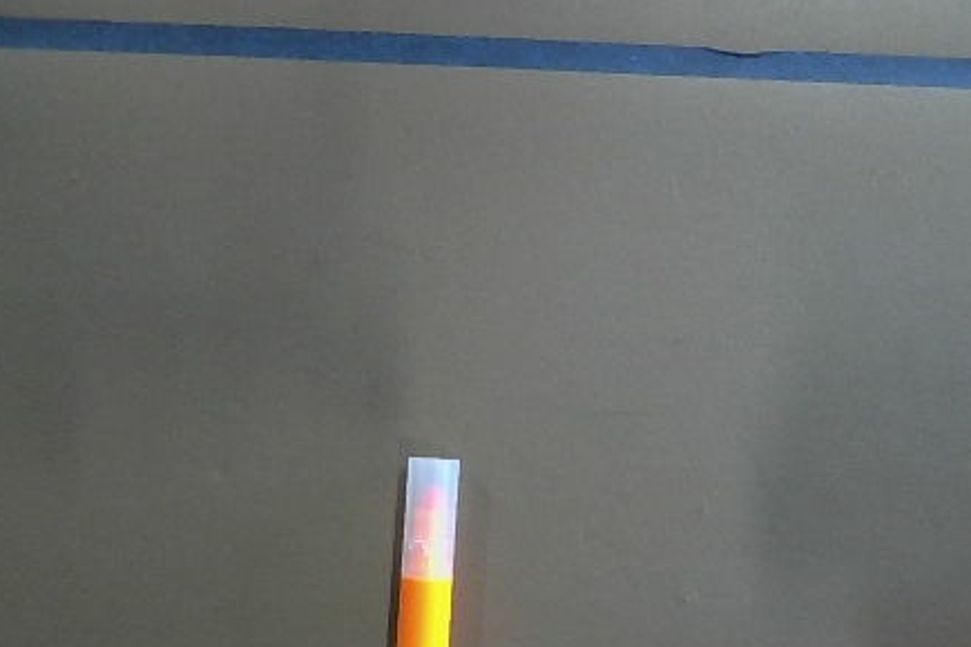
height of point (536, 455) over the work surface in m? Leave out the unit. 0.000
